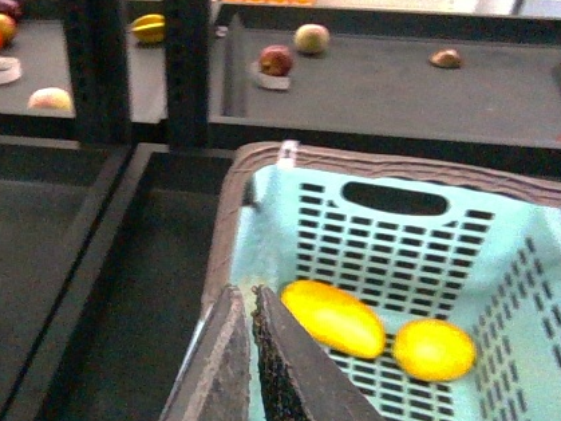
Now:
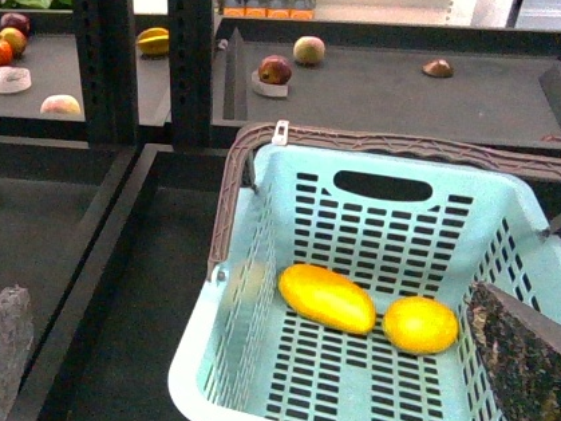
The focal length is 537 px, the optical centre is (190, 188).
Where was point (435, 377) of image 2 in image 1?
[450, 407]
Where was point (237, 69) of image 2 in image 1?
[237, 58]
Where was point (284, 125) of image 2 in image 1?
[290, 147]
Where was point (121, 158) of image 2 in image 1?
[112, 160]
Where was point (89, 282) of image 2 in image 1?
[75, 301]
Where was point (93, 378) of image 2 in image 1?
[79, 408]
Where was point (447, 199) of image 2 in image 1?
[465, 214]
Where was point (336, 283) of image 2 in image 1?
[342, 302]
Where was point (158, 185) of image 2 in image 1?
[152, 187]
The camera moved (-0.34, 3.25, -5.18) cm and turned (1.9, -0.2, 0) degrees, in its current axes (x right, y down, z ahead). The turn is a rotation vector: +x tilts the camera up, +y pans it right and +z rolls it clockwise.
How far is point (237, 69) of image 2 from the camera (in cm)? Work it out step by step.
Match in image 1: (237, 58)
Lens distortion: small
Without the rotation = (237, 58) rotated by (-1.9, 0.2, 0) degrees = (239, 77)
Shift in y = 77 - 69 = 8 px, too small to triangulate
Depth: about 138.6 cm
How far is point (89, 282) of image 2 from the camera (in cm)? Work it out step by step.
Match in image 1: (75, 301)
Lens distortion: small
Without the rotation = (75, 301) rotated by (-1.9, 0.2, 0) degrees = (76, 320)
Shift in y = 320 - 282 = 38 px
Pixels from centre = 320 - 188 = 132 px
Depth = (focal length * move down - pixels from centre * move ahead) / shift = (537 * 3.25 - 132 * (-5.18)) / 38 = (1745.25 - (-683.76)) / 38 = 2429.01 / 38 = 63.9 cm
